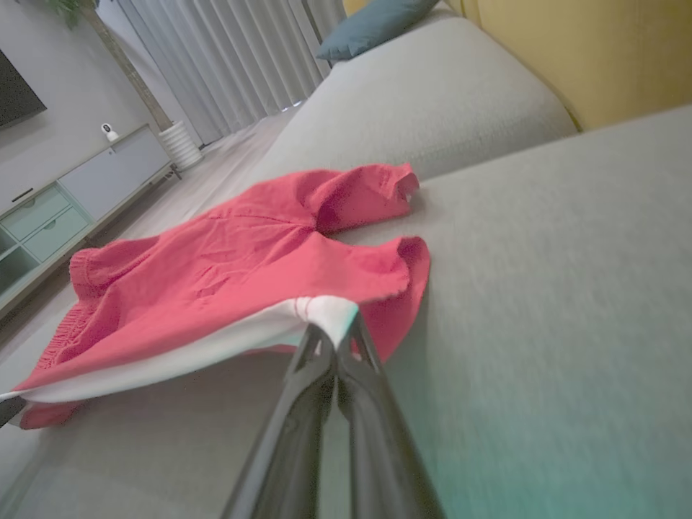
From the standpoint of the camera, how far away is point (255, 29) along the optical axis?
3.35m

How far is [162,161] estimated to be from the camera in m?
2.95

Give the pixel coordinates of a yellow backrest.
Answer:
[663, 50]

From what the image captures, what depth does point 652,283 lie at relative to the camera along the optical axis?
148 millimetres

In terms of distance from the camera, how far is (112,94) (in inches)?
118.79

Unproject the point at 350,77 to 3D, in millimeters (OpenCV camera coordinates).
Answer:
(12, -516, 1049)

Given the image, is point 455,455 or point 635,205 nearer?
point 455,455

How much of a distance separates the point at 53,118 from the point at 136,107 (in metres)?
0.82

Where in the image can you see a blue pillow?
(369,26)

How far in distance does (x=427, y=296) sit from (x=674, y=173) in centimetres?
15.4

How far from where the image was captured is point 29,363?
1.237 feet

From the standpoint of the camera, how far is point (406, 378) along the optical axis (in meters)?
0.16

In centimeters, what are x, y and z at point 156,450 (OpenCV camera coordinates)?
(-10.6, 10.6, 18.4)

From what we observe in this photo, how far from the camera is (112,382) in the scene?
0.601 ft

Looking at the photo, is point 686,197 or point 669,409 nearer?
point 669,409

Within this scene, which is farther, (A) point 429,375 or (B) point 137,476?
(B) point 137,476

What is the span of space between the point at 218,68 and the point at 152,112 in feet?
2.77

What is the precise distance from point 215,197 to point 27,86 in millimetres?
1602

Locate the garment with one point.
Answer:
(246, 267)

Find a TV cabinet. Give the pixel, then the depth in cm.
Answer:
[16,238], 182.0 cm

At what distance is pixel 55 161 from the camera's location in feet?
8.04
